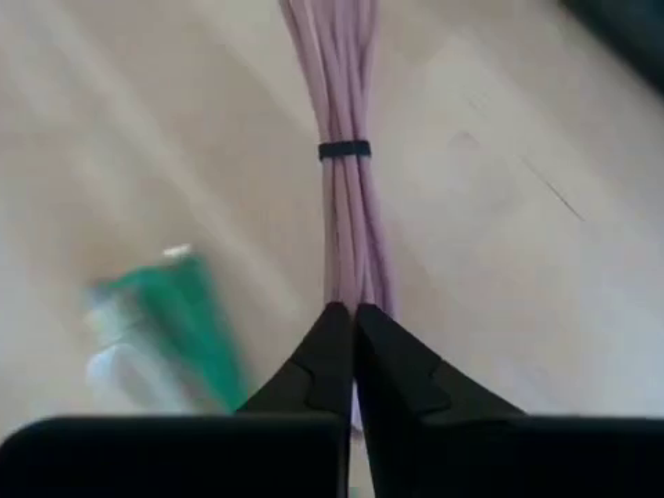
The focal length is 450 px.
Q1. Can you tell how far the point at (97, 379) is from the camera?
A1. ~0.202 meters

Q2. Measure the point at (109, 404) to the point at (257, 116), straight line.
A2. ~0.146 meters

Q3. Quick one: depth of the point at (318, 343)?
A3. ~0.081 meters

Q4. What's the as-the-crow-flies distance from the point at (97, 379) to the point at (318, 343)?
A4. ~0.166 meters

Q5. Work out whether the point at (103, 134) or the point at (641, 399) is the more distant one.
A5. the point at (103, 134)

